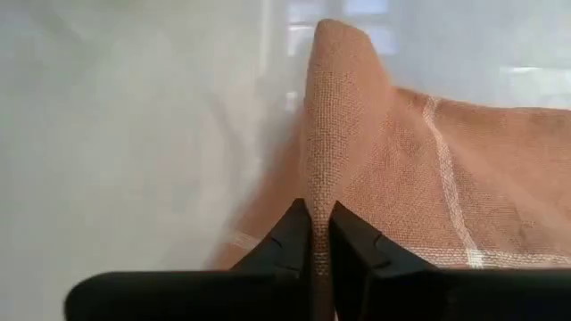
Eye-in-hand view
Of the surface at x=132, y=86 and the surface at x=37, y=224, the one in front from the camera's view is the surface at x=37, y=224.
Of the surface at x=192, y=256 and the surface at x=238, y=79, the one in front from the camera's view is the surface at x=192, y=256.
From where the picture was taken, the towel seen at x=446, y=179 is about 16 cm away.
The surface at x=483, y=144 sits 18 cm from the camera.
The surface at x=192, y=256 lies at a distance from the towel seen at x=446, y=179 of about 15 cm.
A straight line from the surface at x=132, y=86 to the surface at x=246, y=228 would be 13 cm long.
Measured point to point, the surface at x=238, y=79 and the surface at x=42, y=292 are 17 cm apart.
